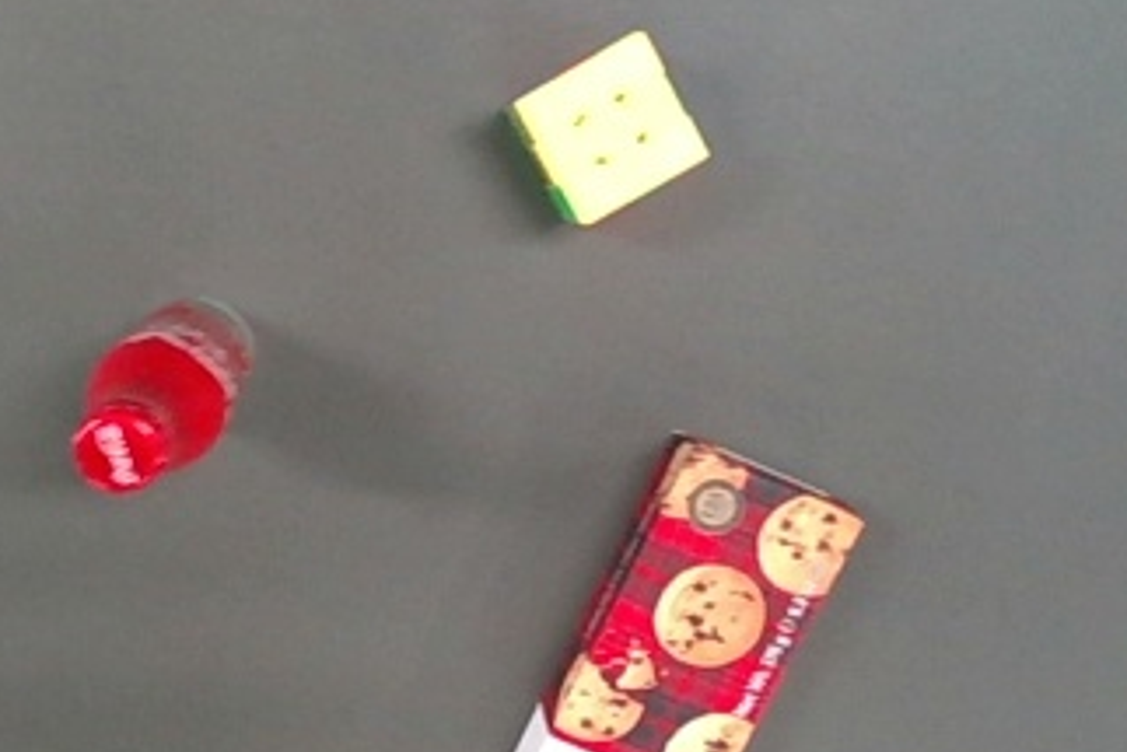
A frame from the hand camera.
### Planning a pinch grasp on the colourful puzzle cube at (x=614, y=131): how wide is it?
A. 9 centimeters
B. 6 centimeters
B

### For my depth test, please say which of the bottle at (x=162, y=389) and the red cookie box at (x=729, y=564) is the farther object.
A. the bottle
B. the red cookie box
B

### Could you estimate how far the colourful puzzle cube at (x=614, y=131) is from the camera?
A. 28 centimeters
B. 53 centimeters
B

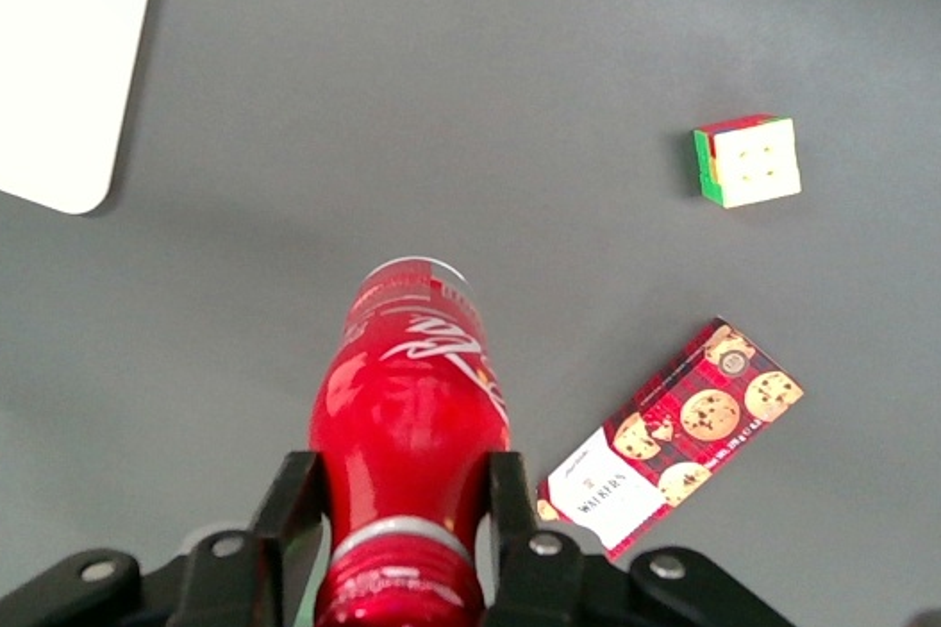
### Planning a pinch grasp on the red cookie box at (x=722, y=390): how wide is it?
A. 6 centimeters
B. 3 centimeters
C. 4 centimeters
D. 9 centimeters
D

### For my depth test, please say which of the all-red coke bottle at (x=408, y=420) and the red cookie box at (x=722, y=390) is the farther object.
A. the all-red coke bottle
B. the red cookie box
B

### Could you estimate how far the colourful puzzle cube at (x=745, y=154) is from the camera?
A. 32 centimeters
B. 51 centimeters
B

